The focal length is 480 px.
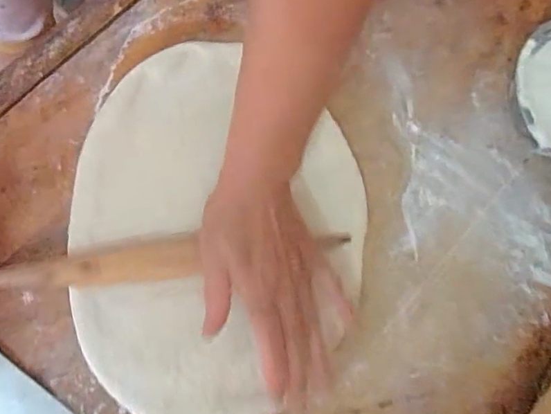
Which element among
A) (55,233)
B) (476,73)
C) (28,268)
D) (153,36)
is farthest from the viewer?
(476,73)

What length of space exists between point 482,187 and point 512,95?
99 mm

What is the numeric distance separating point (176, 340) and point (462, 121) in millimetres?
330

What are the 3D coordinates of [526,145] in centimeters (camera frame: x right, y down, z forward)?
(22.7, -5.8, 48.7)

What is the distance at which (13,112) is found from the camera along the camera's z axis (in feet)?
1.352

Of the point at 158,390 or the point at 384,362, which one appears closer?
the point at 158,390

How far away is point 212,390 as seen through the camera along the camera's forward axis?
0.380m

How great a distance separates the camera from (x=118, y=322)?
38.2 centimetres

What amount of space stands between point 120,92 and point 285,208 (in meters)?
0.189

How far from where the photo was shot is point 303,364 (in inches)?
14.37

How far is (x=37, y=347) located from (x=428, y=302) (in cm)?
33.2

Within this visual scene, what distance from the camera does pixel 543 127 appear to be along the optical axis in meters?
0.442

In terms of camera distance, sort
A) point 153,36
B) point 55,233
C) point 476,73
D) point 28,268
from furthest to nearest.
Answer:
point 476,73 > point 153,36 > point 55,233 > point 28,268

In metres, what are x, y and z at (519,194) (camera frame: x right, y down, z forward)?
(0.216, -0.012, 0.477)

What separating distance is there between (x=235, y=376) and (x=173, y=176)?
0.174 meters

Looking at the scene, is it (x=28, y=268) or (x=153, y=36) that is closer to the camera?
(x=28, y=268)

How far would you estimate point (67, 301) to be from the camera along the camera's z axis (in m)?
0.388

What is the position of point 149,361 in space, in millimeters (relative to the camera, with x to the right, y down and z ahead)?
(-101, 122, 379)

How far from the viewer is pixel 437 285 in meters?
0.447

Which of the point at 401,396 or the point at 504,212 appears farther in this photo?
the point at 504,212

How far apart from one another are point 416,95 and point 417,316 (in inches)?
8.06

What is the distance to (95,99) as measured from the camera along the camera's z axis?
0.421 meters

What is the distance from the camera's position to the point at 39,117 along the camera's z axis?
1.351 feet
